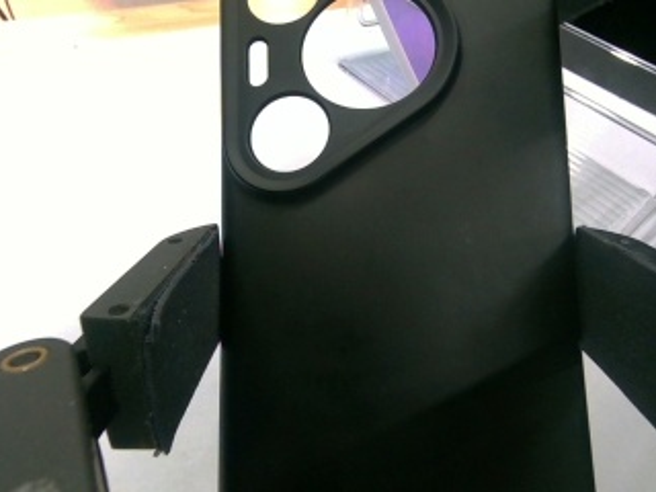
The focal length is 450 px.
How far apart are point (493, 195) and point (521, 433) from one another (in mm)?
49

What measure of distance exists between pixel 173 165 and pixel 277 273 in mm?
184

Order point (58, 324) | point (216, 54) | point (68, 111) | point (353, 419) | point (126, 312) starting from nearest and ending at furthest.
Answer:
point (126, 312) → point (353, 419) → point (58, 324) → point (68, 111) → point (216, 54)

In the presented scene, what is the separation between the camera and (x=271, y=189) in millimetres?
95

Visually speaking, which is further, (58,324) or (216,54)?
(216,54)

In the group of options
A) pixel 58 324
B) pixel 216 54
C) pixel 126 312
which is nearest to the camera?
pixel 126 312

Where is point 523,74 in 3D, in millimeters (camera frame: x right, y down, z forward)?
(43, -37, 95)

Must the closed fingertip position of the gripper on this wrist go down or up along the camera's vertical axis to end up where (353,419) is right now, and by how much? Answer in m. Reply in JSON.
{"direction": "down", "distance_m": 0.034}

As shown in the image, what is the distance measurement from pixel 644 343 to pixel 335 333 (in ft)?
0.187

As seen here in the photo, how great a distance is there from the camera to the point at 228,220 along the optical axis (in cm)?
9.8

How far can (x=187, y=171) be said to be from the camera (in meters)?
0.253

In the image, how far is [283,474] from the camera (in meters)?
0.092

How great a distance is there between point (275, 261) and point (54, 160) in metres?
0.206

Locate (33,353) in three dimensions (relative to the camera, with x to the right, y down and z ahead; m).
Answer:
(-0.043, 0.016, 0.067)

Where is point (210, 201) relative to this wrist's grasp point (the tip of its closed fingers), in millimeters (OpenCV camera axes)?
(-77, -25, 128)

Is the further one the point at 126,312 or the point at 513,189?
the point at 513,189

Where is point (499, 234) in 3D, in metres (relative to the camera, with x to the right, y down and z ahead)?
(0.036, -0.002, 0.092)

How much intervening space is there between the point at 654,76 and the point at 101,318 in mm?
337

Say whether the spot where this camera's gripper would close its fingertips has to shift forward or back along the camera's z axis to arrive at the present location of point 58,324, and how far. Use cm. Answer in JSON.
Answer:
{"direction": "forward", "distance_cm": 6.9}

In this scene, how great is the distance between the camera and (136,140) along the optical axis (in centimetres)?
26.5

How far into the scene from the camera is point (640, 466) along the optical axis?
172 millimetres

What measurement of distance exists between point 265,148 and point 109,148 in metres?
0.087

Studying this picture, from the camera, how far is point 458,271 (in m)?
0.092

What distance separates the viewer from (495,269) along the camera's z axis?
0.091 metres

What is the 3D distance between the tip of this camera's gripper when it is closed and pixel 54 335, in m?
0.141

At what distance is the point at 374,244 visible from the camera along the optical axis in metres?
0.094
